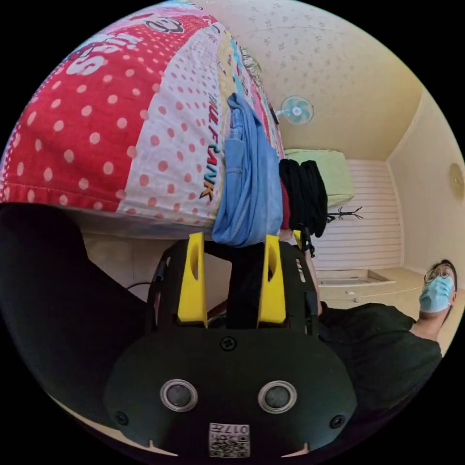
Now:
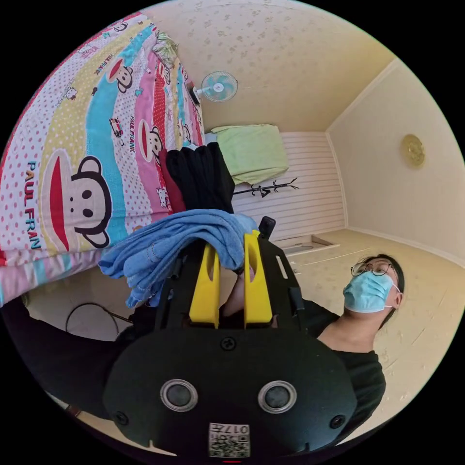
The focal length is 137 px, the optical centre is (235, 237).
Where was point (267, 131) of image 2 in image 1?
[334, 157]
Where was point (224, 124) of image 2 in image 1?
[296, 146]
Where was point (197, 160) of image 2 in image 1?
[303, 172]
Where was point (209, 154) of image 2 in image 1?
[313, 170]
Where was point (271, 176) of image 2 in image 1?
[337, 202]
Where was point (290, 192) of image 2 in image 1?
[354, 221]
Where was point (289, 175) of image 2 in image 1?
[354, 203]
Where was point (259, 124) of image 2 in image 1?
[327, 150]
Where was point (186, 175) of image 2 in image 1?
[296, 185]
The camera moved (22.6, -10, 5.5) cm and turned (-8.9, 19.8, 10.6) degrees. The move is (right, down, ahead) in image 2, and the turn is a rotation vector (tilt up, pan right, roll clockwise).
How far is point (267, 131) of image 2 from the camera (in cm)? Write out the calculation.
Match in image 1: (334, 157)
Lens distortion: too large to triangulate
Depth: about 180.6 cm
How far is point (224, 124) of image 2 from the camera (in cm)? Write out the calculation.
Match in image 1: (296, 146)
Lens distortion: too large to triangulate
Depth: about 170.0 cm
